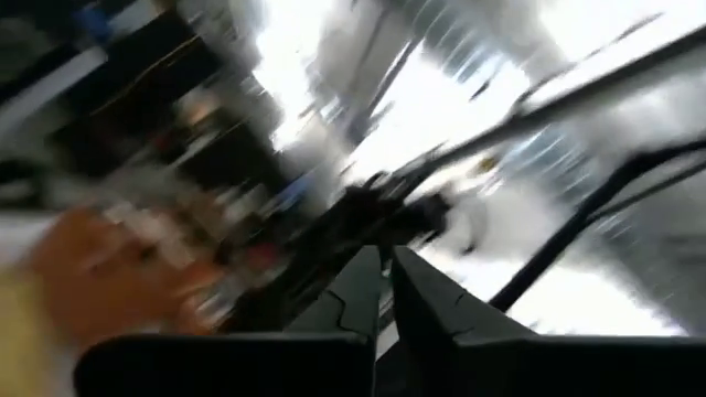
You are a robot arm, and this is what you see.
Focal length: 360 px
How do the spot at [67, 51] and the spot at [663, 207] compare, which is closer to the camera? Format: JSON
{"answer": "spot at [67, 51]"}
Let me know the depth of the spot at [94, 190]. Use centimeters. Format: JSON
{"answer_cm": 311}
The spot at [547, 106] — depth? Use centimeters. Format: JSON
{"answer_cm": 162}
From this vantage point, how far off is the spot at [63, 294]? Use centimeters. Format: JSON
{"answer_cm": 42}
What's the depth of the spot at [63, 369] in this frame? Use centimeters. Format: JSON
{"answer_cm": 40}
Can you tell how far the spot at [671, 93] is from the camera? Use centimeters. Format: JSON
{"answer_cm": 183}
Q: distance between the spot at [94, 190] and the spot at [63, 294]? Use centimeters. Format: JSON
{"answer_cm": 332}
